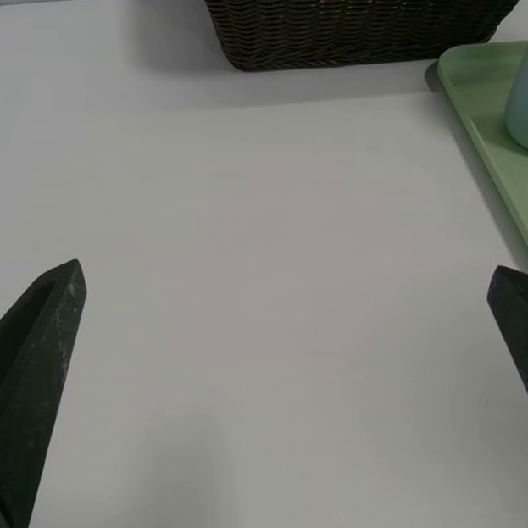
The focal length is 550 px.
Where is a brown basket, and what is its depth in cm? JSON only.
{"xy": [286, 27], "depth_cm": 43.8}
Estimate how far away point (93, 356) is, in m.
0.315
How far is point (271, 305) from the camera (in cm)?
33.1
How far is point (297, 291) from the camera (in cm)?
33.7
